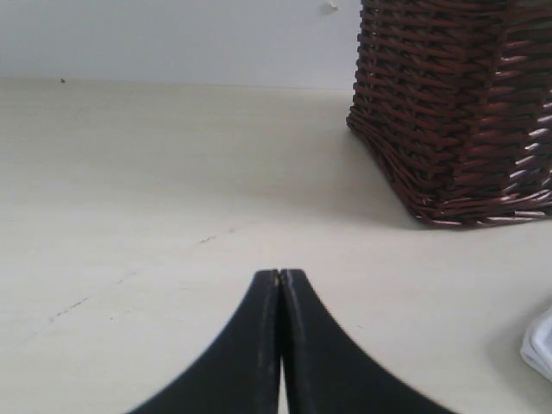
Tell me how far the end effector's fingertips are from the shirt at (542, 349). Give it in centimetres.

28.1

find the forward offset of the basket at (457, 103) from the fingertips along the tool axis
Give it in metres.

0.253

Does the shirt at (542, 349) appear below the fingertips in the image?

Yes

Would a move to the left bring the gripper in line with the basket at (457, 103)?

No

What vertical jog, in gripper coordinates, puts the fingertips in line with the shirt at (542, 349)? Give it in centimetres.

14.5 down

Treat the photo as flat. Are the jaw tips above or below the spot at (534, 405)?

Above

